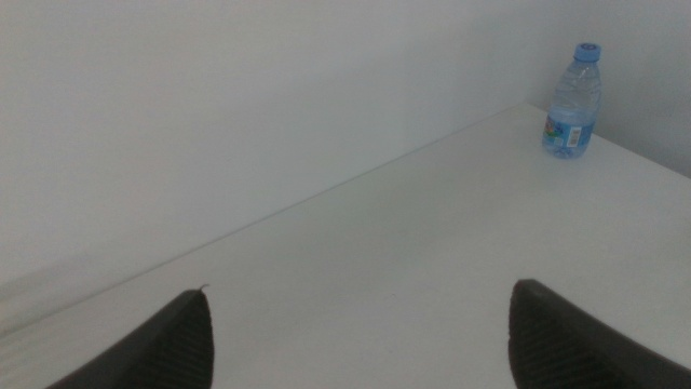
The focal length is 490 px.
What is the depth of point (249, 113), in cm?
58.2
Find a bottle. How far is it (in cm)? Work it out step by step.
Location: (574, 107)
Endpoints: (561, 157), (592, 43)
Size in pixels = sqrt((592 - 561)^2 + (157 - 43)^2) = 118 px
Real size: about 15.9 cm
Depth = focal length * real size / size in pixels = 490 * 15.9 / 118 = 66.0 cm
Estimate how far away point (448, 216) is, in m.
0.672
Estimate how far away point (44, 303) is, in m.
0.565
